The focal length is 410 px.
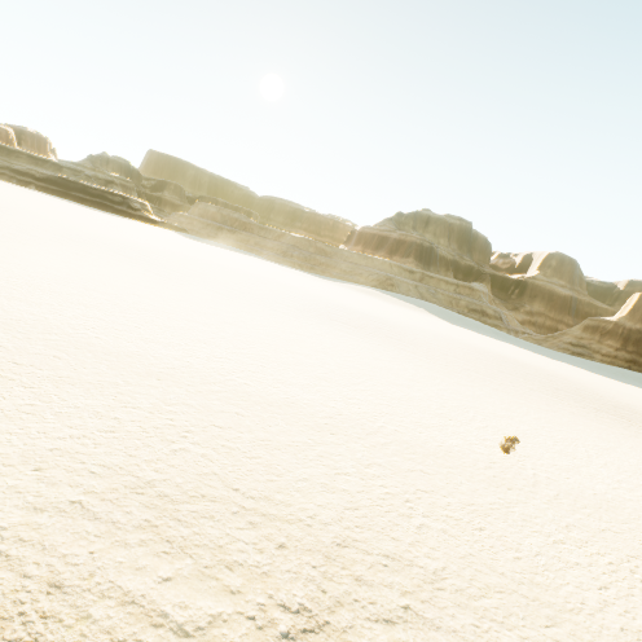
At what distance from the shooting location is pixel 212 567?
4.06m

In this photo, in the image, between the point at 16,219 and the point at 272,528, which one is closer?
the point at 272,528

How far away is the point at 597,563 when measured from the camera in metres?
6.85

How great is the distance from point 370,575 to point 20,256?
57.1 ft

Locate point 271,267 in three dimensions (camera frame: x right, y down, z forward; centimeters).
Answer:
(-936, -964, 7459)

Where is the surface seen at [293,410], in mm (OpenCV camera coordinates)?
(-645, 1962, 8953)

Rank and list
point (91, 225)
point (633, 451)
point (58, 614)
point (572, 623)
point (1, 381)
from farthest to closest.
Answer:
1. point (91, 225)
2. point (633, 451)
3. point (1, 381)
4. point (572, 623)
5. point (58, 614)

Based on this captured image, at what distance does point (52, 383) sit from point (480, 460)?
898 centimetres

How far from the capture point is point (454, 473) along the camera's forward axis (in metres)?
8.53

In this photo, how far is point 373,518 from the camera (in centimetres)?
593

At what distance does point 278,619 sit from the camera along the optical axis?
376cm

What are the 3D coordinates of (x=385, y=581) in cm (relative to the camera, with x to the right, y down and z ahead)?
(70, 296, 474)

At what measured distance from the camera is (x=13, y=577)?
127 inches

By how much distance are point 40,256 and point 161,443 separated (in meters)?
15.3

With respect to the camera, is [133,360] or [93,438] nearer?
[93,438]

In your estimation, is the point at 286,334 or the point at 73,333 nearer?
the point at 73,333

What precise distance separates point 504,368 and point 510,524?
81.0 ft

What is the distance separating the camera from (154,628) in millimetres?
3253

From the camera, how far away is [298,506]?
557 centimetres

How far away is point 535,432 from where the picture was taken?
14.1 metres

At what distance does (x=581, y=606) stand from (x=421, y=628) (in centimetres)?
273

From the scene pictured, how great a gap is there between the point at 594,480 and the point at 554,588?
6.50 metres

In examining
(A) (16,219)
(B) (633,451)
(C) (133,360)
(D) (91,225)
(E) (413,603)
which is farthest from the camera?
(D) (91,225)
